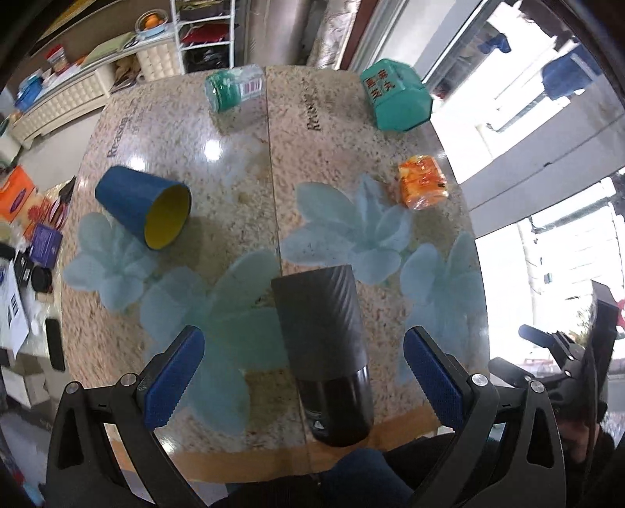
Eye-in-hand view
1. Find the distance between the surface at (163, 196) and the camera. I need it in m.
About 0.202 m.
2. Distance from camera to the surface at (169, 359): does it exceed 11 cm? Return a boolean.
False
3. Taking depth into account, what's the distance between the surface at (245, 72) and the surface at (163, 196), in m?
About 0.212 m.
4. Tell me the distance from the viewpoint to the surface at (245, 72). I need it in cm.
About 25.1 cm.
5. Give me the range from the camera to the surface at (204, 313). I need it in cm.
About 24.3 cm.
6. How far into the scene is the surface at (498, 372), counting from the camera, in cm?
About 15.4 cm.
